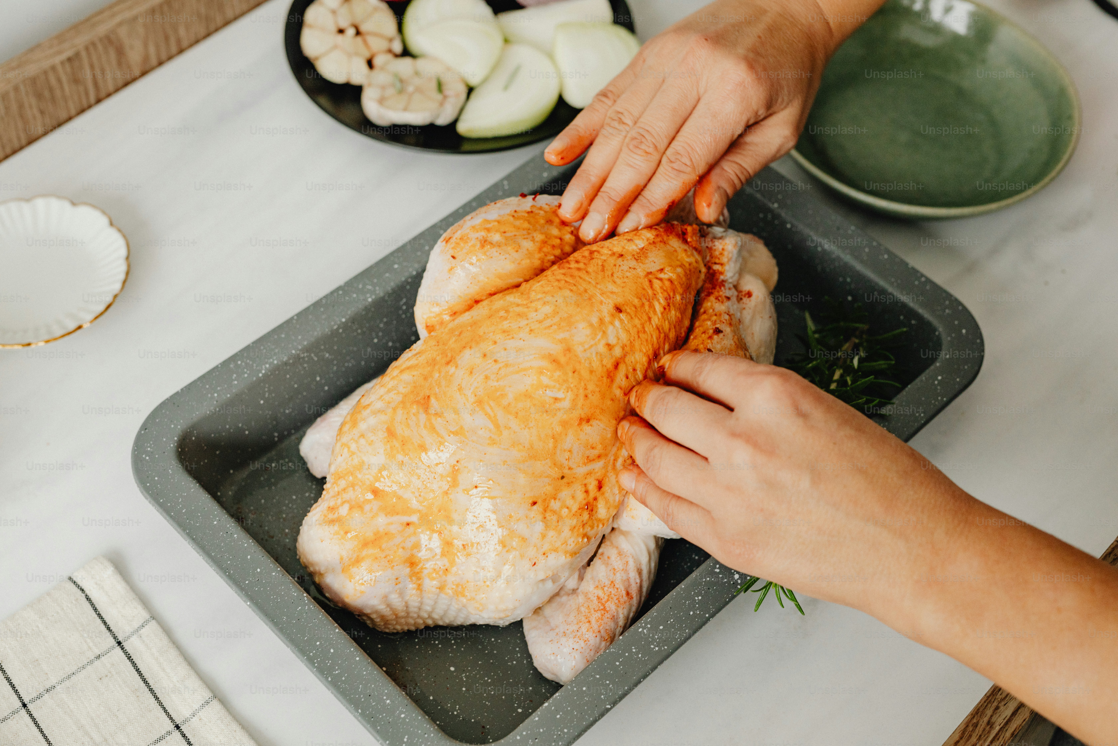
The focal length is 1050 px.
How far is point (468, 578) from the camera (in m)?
0.45
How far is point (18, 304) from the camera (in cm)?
54.3
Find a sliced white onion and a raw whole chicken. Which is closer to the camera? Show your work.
Sliced white onion: at (512, 95), depth ~ 60.1 cm
Raw whole chicken: at (522, 427), depth ~ 43.8 cm
Compare the depths: 43.8 < 60.1
Closer to the camera: raw whole chicken
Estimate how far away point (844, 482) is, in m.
0.40
